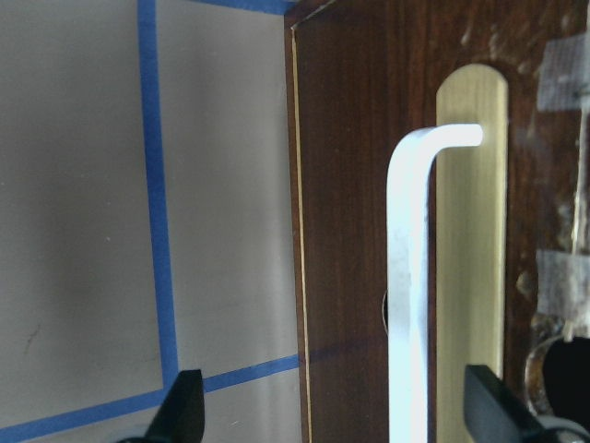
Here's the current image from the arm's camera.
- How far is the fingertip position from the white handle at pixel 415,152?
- 3 inches
